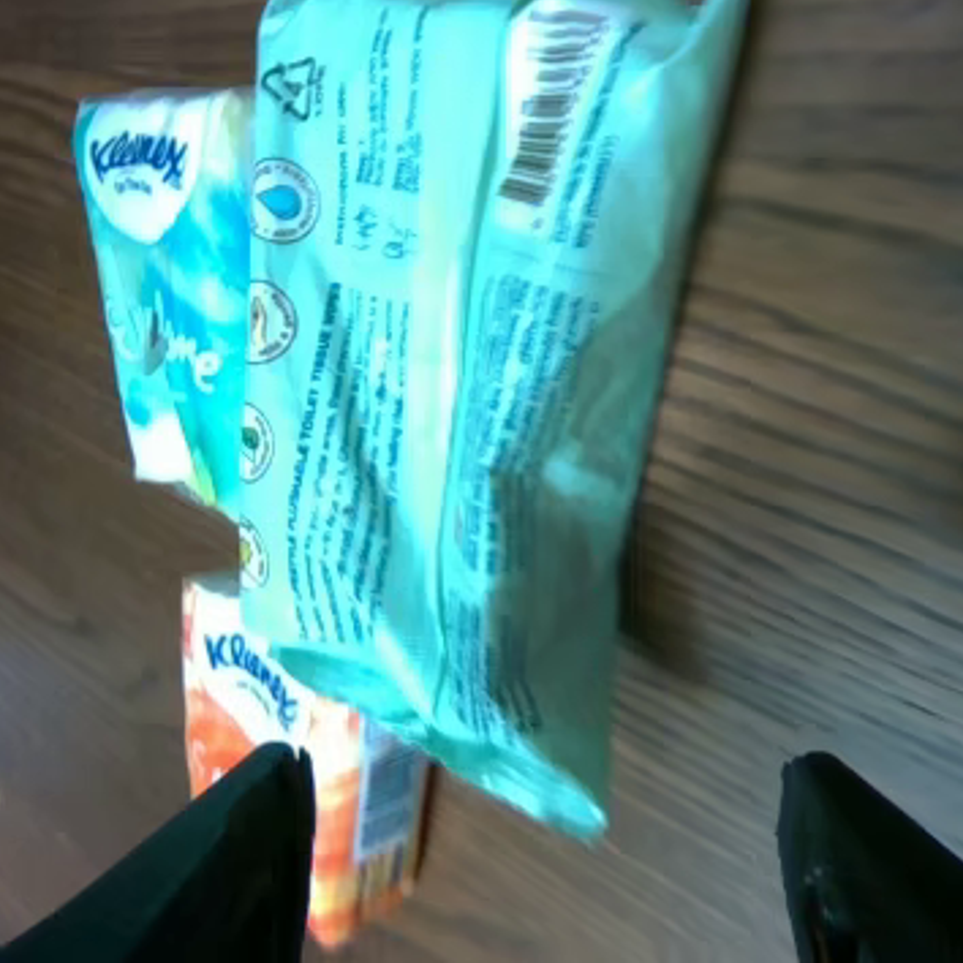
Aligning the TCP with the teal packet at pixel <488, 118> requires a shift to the left.
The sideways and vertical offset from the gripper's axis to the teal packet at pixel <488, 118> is 11 millimetres left and 65 millimetres up.
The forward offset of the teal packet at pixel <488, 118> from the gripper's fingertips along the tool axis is 51 millimetres.
